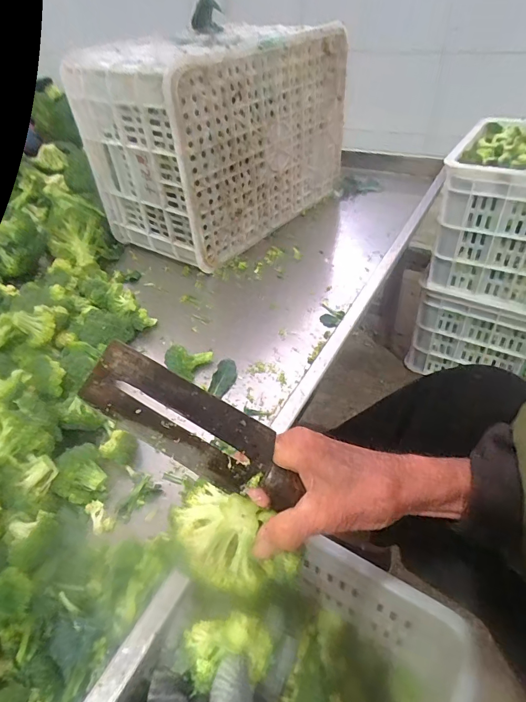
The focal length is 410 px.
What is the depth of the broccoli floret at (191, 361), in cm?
59.5
